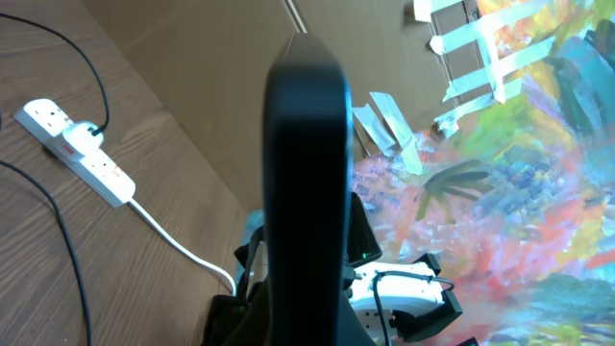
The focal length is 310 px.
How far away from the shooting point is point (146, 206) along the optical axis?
24.89 inches

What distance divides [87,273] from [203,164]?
502 mm

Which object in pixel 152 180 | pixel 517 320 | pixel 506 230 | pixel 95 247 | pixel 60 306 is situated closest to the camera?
pixel 60 306

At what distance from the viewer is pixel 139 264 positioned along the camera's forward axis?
548 mm

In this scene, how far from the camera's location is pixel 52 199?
45.5cm

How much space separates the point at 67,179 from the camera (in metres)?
0.496

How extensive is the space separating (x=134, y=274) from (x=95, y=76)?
434 millimetres

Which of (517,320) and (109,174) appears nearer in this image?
(109,174)

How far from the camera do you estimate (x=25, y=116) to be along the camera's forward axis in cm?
46.4

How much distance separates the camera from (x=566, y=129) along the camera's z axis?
39.55 inches

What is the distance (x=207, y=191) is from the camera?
0.881 meters

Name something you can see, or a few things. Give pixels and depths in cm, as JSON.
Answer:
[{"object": "socket", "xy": [83, 153], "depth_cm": 48.5}, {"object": "phone", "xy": [307, 173], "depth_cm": 5.1}]

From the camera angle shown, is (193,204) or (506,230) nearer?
(193,204)

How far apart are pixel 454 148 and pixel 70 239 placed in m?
1.012

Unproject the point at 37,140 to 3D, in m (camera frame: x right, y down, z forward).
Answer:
(-0.420, -0.051, 0.480)

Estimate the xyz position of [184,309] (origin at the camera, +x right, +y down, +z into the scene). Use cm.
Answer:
(-23.8, 26.1, 59.3)

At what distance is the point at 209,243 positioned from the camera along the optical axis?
30.54 inches

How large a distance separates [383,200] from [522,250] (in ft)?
2.204
